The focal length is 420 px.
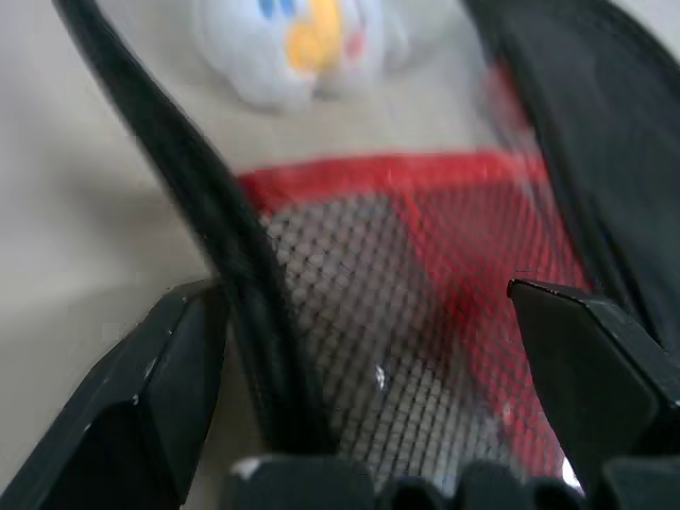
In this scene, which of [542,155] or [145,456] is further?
[542,155]

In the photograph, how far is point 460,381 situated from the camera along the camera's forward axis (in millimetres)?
111

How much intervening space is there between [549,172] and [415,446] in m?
0.130

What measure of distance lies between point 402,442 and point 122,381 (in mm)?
66

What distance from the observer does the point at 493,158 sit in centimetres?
15.8

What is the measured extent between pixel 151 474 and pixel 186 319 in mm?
25

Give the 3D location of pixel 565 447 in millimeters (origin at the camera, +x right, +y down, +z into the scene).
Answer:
(42, 36, 77)

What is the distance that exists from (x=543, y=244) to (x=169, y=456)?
0.442 ft

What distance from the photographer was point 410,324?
110 millimetres

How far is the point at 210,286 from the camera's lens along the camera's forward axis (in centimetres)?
8.2

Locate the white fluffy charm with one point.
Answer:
(292, 41)

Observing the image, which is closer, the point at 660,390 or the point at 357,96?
the point at 660,390

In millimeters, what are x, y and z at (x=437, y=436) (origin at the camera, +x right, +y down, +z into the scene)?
(24, 45, 104)

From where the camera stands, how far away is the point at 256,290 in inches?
3.34

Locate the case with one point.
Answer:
(426, 319)

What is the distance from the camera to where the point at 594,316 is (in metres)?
0.071

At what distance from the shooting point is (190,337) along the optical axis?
0.073 meters

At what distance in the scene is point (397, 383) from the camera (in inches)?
4.06
